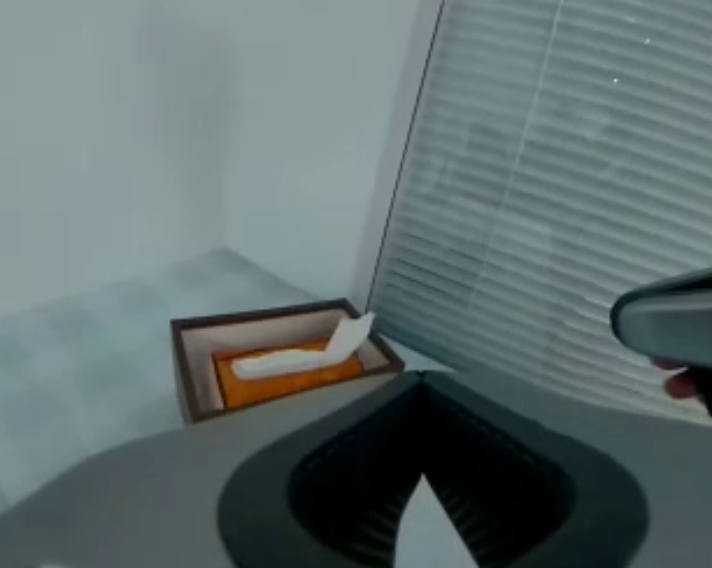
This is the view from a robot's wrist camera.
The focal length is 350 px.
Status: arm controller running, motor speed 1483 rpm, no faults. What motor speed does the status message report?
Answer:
The reported motor speed is 1483 rpm.
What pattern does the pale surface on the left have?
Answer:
A faint checked pattern
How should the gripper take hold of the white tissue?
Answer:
Pinch it lightly and pull gently
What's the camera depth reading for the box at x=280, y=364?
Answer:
about 327 mm
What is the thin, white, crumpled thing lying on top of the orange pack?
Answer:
It is a tissue sticking out of its pack.
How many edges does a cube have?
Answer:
Twelve edges
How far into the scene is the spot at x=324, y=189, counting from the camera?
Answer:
about 534 mm
